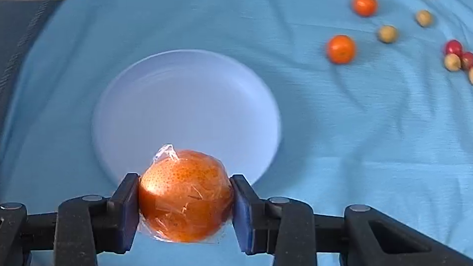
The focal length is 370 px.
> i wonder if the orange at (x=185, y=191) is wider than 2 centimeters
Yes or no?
Yes.
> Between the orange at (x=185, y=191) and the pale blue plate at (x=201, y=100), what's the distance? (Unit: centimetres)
About 31.4 centimeters.
